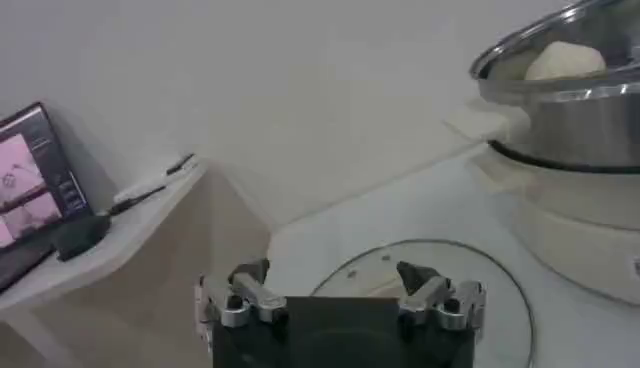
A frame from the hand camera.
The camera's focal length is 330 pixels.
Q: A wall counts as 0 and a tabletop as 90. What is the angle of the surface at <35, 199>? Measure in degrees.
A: 20
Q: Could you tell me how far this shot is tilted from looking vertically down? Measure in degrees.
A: 68
